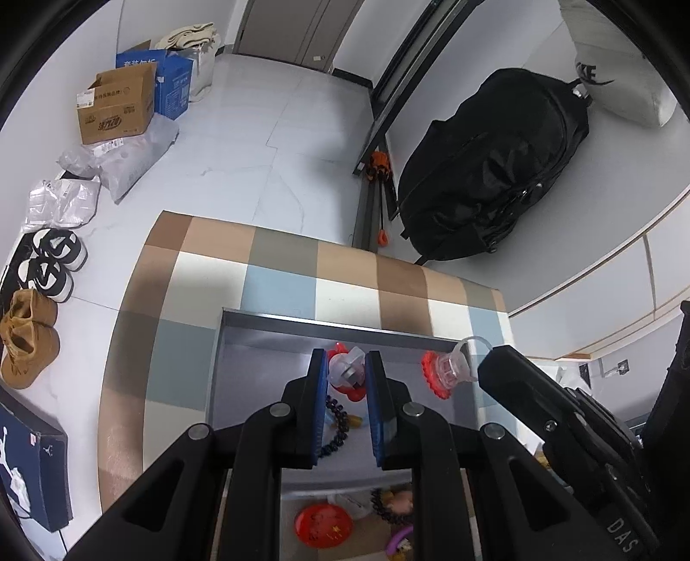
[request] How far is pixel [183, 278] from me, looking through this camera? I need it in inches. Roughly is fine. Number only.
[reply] 7
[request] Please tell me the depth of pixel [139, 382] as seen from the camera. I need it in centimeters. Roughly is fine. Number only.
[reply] 14
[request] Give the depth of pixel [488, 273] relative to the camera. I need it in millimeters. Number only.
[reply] 501
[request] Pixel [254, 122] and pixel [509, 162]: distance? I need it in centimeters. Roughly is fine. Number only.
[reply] 111
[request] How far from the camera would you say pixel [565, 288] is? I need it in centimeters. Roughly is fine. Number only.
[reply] 35
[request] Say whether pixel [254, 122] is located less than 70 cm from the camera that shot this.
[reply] No.
